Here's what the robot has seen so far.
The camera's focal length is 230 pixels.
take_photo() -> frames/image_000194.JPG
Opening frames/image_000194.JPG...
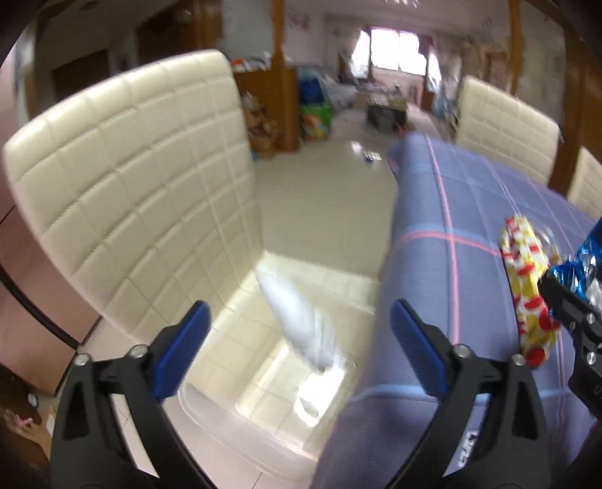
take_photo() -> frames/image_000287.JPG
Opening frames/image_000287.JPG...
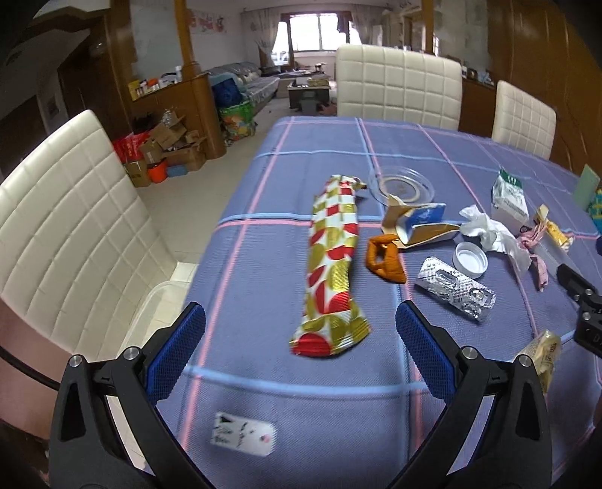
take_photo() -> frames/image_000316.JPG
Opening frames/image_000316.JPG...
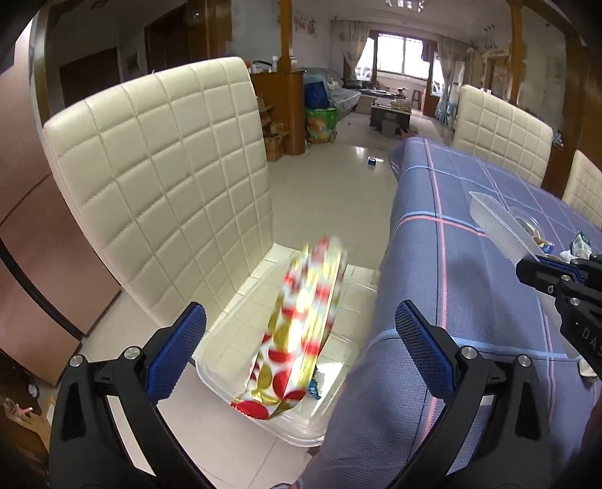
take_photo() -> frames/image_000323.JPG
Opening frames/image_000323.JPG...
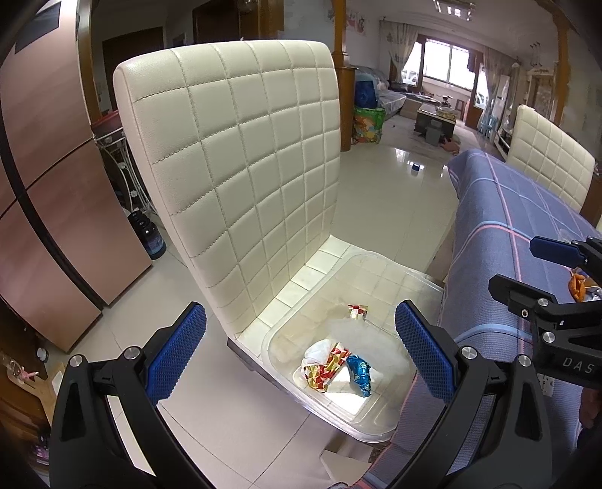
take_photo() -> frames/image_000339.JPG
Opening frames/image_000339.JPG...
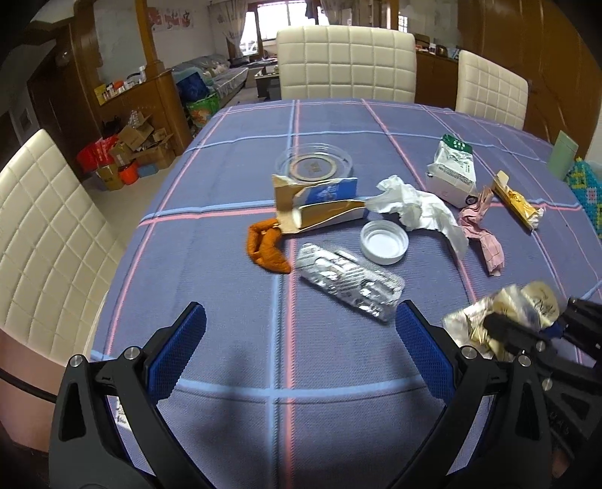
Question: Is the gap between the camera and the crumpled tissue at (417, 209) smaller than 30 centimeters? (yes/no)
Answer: yes

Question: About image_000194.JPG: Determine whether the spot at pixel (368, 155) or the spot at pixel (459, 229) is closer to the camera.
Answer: spot at pixel (459, 229)

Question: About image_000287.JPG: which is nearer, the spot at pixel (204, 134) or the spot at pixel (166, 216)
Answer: spot at pixel (166, 216)

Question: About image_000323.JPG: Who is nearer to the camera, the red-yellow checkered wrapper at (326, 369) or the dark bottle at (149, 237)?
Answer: red-yellow checkered wrapper

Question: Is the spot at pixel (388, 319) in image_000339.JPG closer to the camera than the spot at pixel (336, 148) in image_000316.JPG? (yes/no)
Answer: yes

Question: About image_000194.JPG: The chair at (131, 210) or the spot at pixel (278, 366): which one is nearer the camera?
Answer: chair at (131, 210)

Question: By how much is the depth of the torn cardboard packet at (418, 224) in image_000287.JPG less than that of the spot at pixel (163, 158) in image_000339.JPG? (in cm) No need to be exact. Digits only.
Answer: 155

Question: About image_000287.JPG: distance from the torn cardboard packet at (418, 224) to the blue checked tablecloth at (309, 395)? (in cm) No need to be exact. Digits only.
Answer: 19

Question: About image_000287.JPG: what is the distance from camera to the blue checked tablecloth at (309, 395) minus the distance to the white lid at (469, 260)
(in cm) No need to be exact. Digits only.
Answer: -6

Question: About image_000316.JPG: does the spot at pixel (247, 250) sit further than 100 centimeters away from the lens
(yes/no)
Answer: no

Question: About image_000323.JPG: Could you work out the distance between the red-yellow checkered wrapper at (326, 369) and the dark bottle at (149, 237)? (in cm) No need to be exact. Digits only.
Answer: 122

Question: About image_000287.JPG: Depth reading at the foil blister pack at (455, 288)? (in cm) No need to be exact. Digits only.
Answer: 15

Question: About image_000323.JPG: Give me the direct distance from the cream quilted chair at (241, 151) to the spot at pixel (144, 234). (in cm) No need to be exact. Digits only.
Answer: 117

